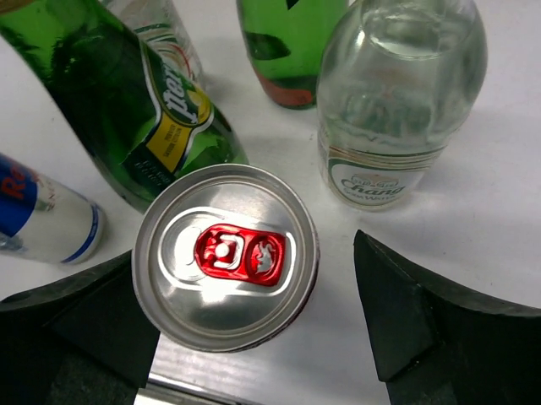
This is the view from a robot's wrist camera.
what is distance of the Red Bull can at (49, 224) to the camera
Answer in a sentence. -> The distance from the camera to the Red Bull can at (49, 224) is 189 millimeters.
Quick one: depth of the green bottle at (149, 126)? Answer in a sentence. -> Measured from the camera, the green bottle at (149, 126) is 118 millimeters away.
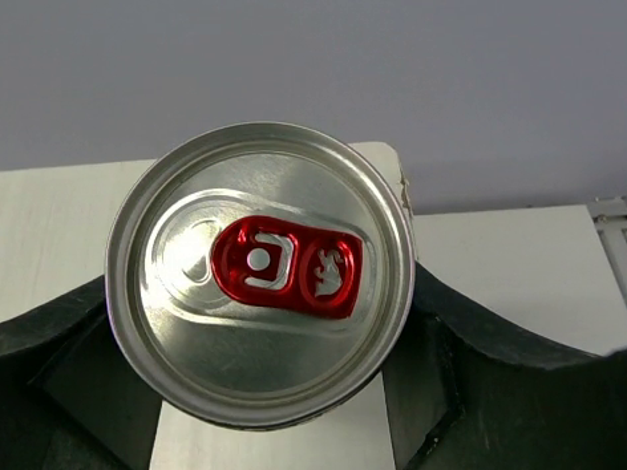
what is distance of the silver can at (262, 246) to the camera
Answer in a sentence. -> The distance from the camera to the silver can at (262, 246) is 92 millimeters.
